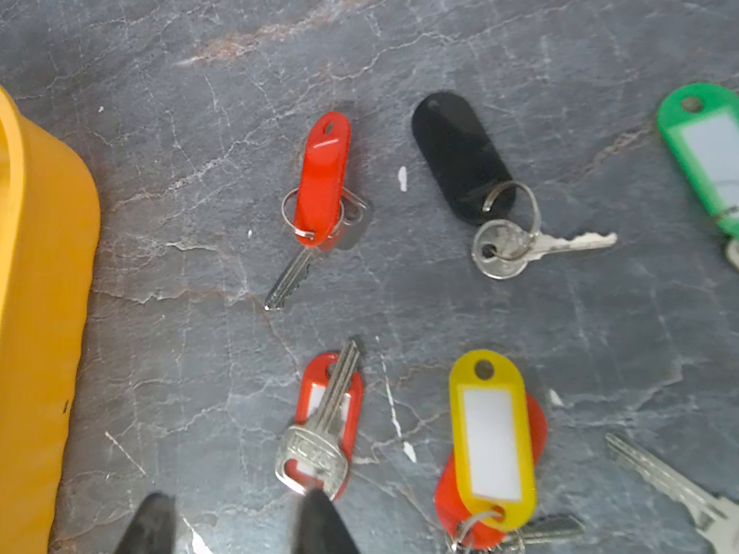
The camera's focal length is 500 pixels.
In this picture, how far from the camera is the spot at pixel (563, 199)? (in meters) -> Depth: 0.191 m.
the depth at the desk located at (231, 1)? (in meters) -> I'd say 0.209 m.
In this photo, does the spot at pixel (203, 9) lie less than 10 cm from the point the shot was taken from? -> No
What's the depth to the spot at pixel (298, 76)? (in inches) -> The camera is 8.0 in from the spot at pixel (298, 76).
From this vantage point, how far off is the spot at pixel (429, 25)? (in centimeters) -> The spot at pixel (429, 25) sits about 20.0 cm away.
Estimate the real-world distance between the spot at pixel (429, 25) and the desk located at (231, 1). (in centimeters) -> Around 8.7 cm.
